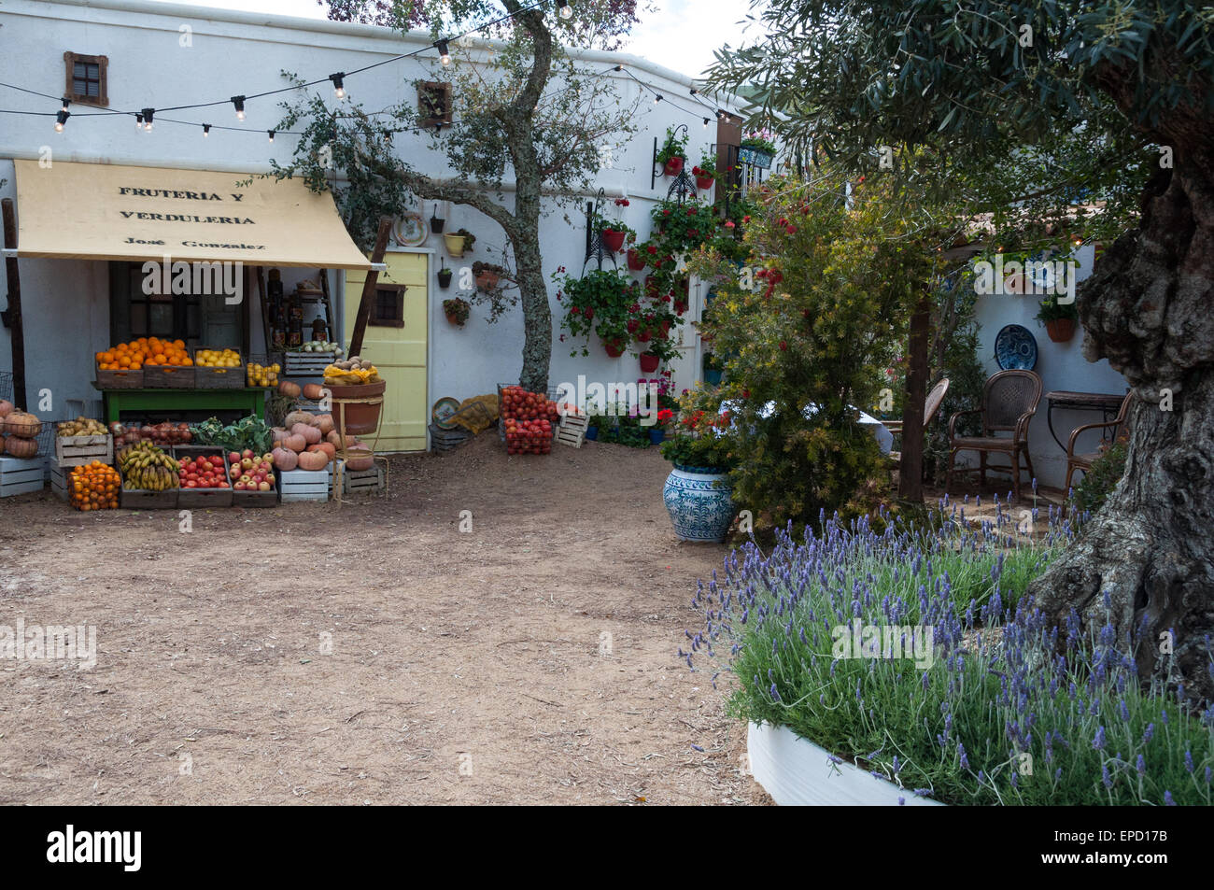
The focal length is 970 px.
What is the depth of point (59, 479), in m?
8.602
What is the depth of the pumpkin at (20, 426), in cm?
875.0
